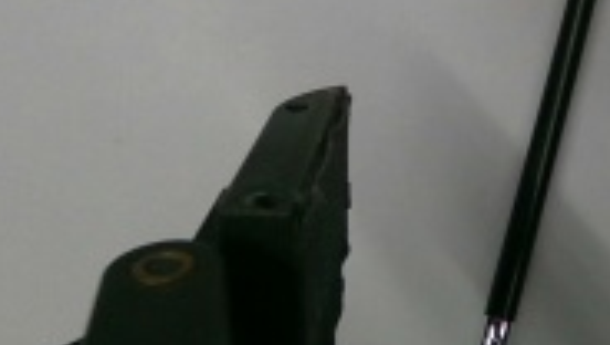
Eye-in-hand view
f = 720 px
the thin black brush near [555, 117] range from camera - 13 centimetres
point [561, 293] vs point [144, 24] farther - point [144, 24]
distance point [44, 48] to the thin black brush near [555, 117] - 11 centimetres
measured depth of point [369, 190] - 14 centimetres
lens-to-point [237, 14] distance - 16 centimetres
distance from camera to point [74, 313] - 15 centimetres
